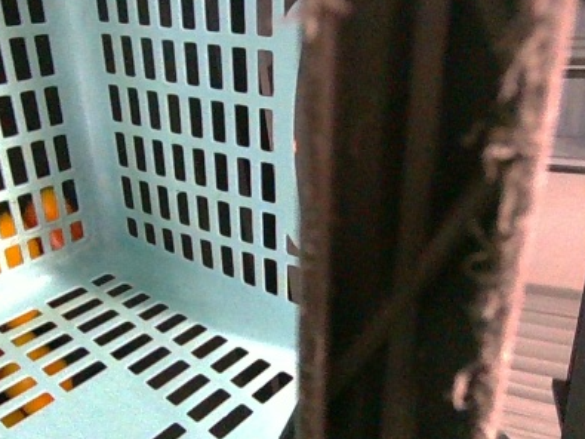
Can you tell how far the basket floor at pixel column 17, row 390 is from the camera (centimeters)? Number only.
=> 28.6
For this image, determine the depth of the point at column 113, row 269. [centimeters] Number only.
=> 37.0
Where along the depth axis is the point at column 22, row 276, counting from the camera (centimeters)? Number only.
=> 34.3
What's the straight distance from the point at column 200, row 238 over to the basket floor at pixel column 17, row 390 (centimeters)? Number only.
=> 11.9
